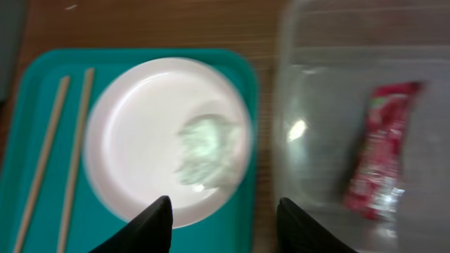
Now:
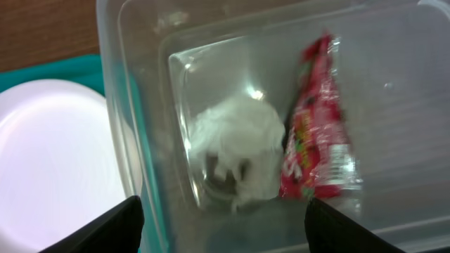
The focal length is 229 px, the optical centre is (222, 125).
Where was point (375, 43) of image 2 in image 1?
out of view
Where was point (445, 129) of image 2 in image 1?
out of view
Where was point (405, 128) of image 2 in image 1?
out of view
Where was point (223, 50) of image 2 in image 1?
[337, 70]
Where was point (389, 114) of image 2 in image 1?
out of view
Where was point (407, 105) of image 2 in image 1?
out of view
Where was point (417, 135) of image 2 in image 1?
out of view
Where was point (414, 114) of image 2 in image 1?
out of view
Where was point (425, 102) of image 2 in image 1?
out of view
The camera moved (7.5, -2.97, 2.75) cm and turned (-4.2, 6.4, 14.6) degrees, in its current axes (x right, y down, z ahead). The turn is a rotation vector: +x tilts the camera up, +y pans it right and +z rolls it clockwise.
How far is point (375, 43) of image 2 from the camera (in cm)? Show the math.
In image 1: out of view, so can't triangulate
Estimated depth ≈ 21.7 cm
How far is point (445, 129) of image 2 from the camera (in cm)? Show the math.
In image 1: out of view, so can't triangulate
Estimated depth ≈ 20.8 cm
